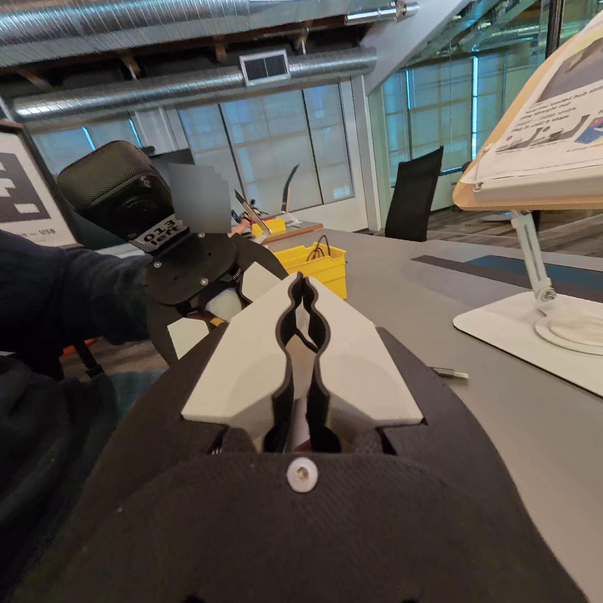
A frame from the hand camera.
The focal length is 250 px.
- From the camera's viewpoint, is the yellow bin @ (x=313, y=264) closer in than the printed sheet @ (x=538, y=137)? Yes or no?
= No
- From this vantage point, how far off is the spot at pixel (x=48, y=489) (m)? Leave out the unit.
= 0.216
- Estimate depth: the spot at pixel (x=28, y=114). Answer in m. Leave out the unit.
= 3.370
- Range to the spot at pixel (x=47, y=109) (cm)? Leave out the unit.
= 339.5
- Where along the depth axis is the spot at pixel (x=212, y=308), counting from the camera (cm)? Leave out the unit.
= 20.2
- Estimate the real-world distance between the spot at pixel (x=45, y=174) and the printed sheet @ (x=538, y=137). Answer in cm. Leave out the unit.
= 99.0
